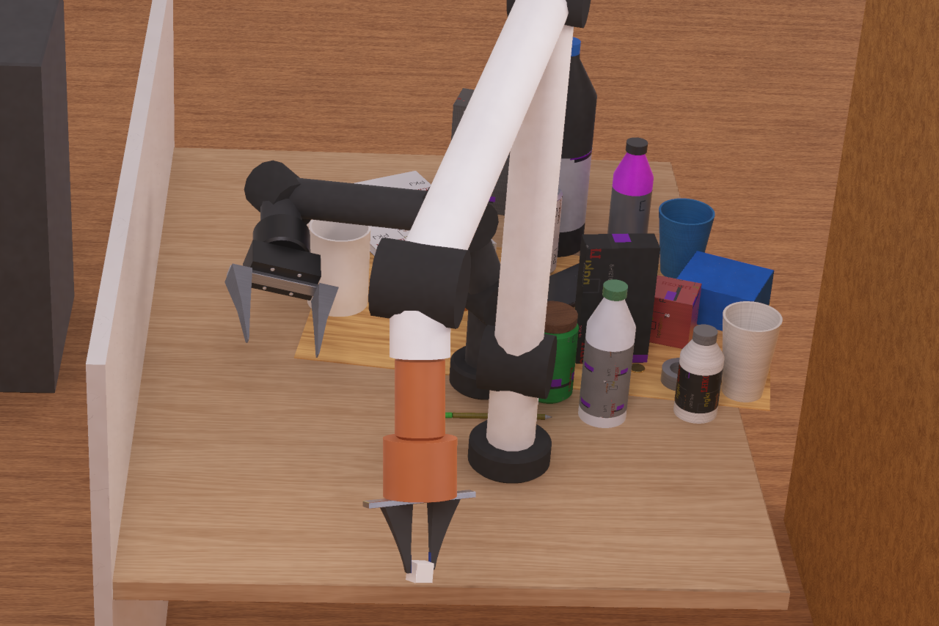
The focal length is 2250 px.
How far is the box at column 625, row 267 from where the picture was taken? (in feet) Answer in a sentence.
The camera is 9.4 ft from the box at column 625, row 267.
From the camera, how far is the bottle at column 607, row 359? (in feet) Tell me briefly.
Approximately 9.0 ft.
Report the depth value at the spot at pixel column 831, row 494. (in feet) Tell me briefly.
Around 11.4 ft.
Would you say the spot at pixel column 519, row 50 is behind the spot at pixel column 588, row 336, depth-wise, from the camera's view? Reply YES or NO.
NO
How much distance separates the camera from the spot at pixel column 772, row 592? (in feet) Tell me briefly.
8.3 ft from the camera.
